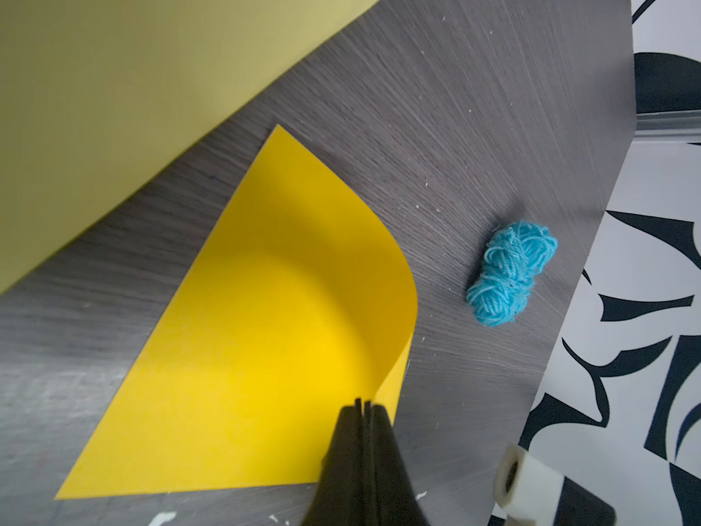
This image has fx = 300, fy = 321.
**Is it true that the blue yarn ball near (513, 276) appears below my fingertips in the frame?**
No.

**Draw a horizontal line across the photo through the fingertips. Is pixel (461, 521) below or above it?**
In the photo, pixel (461, 521) is below the fingertips.

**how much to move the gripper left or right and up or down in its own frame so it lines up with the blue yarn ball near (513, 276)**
Go 4.8 inches right and 1.1 inches down.

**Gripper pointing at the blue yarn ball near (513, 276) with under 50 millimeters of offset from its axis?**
No.

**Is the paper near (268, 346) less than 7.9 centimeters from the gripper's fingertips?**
Yes.

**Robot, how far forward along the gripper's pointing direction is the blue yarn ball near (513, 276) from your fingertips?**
Close to 5.3 inches.

